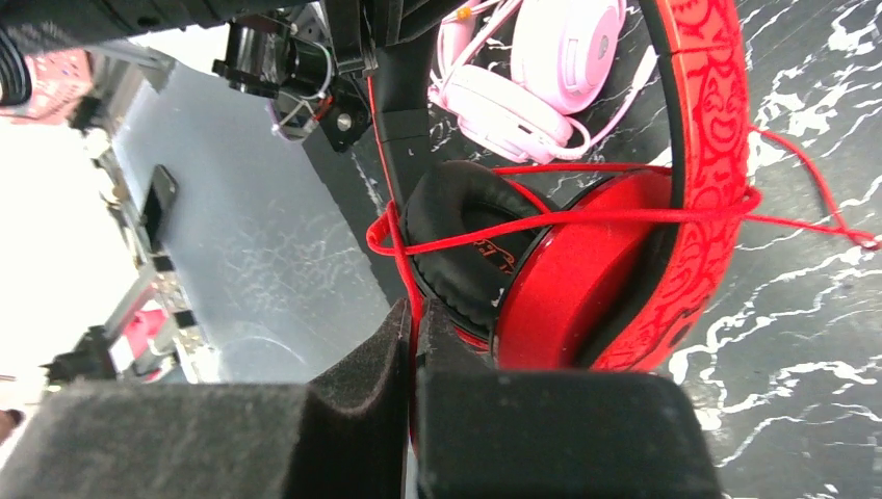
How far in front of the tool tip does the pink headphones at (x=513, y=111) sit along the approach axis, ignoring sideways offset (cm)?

20.4

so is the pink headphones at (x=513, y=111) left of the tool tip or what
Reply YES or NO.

NO

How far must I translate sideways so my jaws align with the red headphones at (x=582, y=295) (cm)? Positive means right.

5.2

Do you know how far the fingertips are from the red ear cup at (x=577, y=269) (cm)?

5.3

